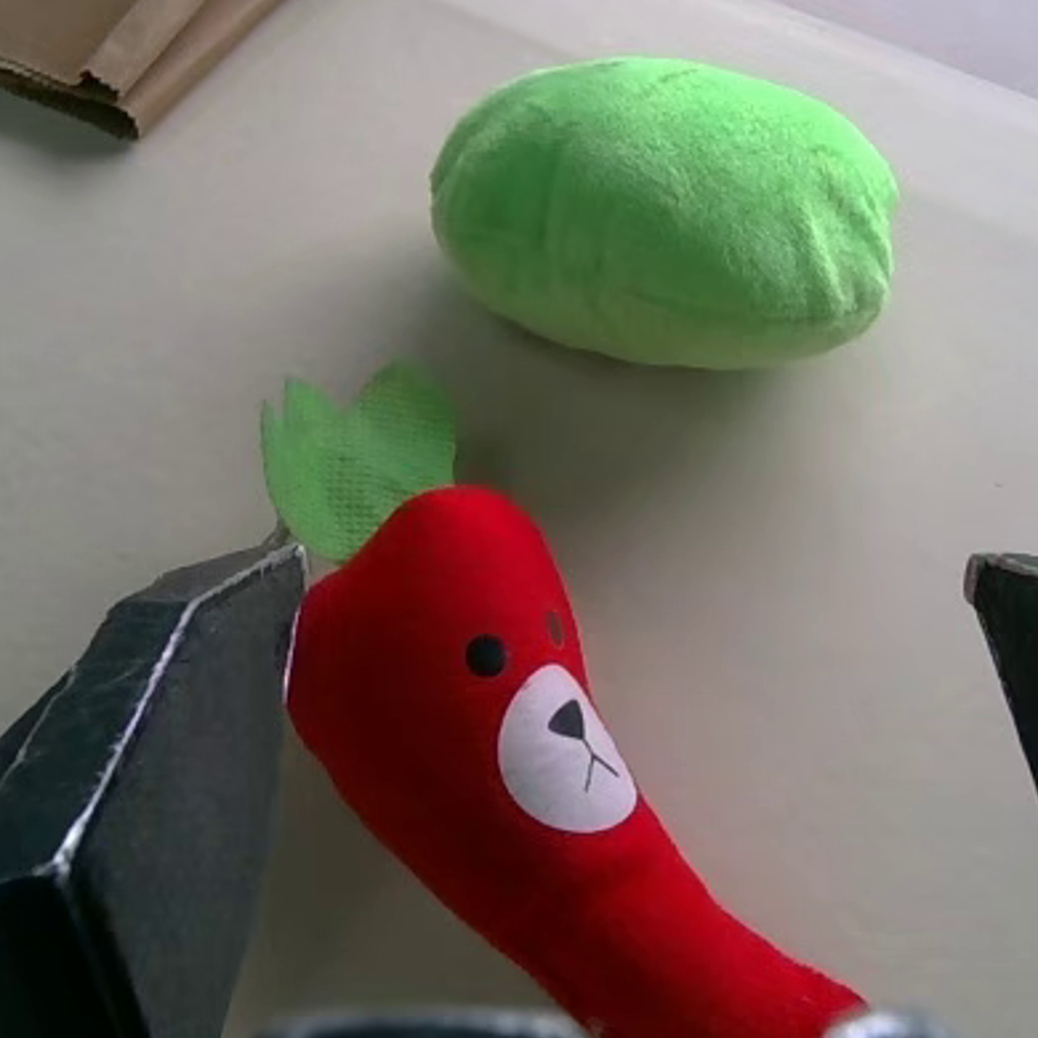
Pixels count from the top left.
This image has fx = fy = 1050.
| gripper opening for the green blob at pixel (658, 211) | 0.06 m |
| the green blob at pixel (658, 211) actual length | 0.09 m |
| the green blob at pixel (658, 211) depth (from camera) | 0.18 m |
